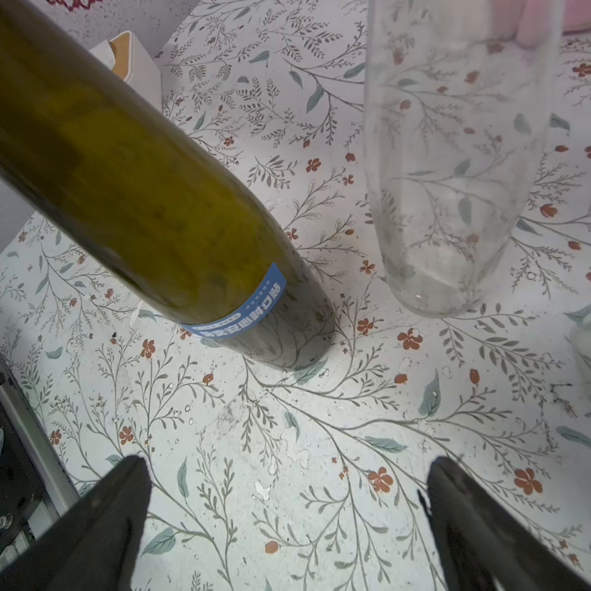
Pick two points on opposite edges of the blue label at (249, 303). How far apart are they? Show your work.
Physical span ≈ 5.2 cm
Opposite edges: (201, 337), (285, 279)
Span in pixels = √((285 - 201)² + (337 - 279)²) = 102 px
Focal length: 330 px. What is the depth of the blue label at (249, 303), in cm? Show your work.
Depth = focal length · physical span / span in pixels = 330 · 5.2 / 102 = 16.8 cm
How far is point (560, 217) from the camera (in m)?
0.252
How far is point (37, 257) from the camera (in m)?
0.474
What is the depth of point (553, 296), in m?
0.235
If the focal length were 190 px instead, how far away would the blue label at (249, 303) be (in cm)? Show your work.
Depth = focal length · physical span / span in pixels = 190 · 5.2 / 102 = 9.7 cm
